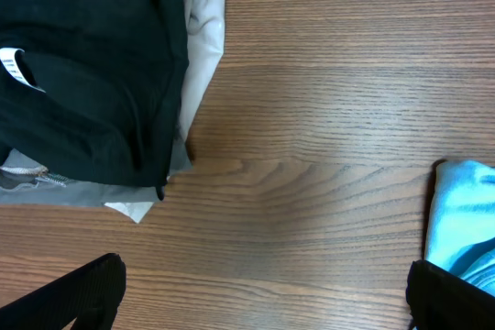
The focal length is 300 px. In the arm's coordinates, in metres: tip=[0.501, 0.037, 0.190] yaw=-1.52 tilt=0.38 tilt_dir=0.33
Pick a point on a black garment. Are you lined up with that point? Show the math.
Black garment: pixel (104, 46)
Where the gripper would land: (288, 183)
Error right in the image ≈ -0.118 m
Error up in the image ≈ 0.101 m
Image right, in the arm's axes = (cos(yaw), sin(yaw)) = (cos(-1.52), sin(-1.52)) = (0.051, -0.999)
Image up, in the arm's axes = (-sin(yaw), cos(yaw)) = (0.999, 0.051)
Move = error right * image right + error up * image up = -0.118 * (0.051, -0.999) + 0.101 * (0.999, 0.051) = (0.095, 0.123) m
Target = tip + move = (0.501, 0.037) + (0.095, 0.123) = (0.596, 0.160) m
Length of the move = sqrt(0.095^2 + 0.123^2) = 0.155 m
Lined up (within 0.02 m)? 0.155 >= 0.02, so no
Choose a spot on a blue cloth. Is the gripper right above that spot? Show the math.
Blue cloth: pixel (493, 229)
Where the gripper would land: (288, 183)
Error right in the image ≈ 0.174 m
Error up in the image ≈ -0.031 m
Image right, in the arm's axes = (cos(yaw), sin(yaw)) = (cos(-1.52), sin(-1.52)) = (0.051, -0.999)
Image up, in the arm's axes = (-sin(yaw), cos(yaw)) = (0.999, 0.051)
Move = error right * image right + error up * image up = 0.174 * (0.051, -0.999) + (-0.031) * (0.999, 0.051) = (-0.022, -0.175) m
Target = tip + move = (0.501, 0.037) + (-0.022, -0.175) = (0.479, -0.138) m
Length of the move = sqrt((-0.022)^2 + (-0.175)^2) = 0.176 m
Lined up (within 0.02 m)? 0.176 >= 0.02, so no
